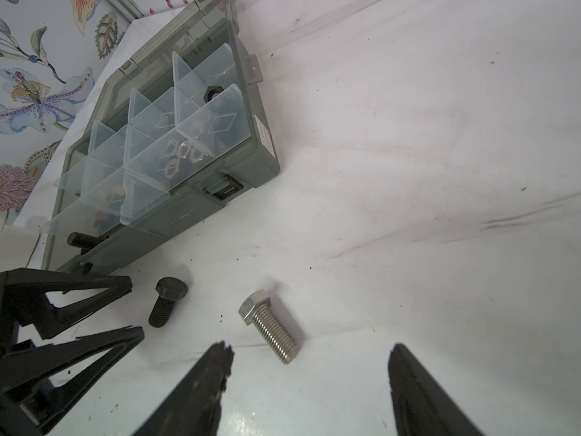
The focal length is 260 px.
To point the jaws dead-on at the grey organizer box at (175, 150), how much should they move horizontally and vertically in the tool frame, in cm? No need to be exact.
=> The planar move that aligns the end effector with the grey organizer box is 13 centimetres to the left and 2 centimetres up.
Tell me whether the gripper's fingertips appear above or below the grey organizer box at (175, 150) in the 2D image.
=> In the 2D image, the gripper's fingertips are below the grey organizer box at (175, 150).
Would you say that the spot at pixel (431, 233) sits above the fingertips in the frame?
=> Yep.
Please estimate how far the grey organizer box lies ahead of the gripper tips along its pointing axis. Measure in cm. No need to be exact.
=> Along where the gripper points, the separation between its tips and the grey organizer box is 20 centimetres.
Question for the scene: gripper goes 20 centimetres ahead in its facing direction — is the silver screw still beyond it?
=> nope
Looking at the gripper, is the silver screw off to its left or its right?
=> Relative to the end effector, the silver screw falls on the left.
